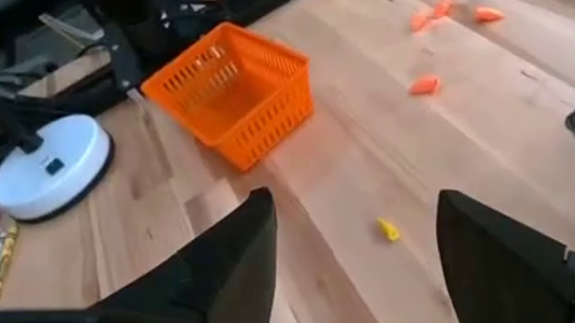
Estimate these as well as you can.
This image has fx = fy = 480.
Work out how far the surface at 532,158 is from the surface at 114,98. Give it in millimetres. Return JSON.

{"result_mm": 468}

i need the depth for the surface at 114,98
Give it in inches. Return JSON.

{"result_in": 23.1}

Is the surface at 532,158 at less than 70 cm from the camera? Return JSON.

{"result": true}

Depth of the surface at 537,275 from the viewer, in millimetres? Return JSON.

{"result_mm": 65}

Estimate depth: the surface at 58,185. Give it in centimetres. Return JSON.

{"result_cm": 48.0}

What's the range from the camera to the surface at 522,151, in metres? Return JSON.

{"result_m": 0.333}

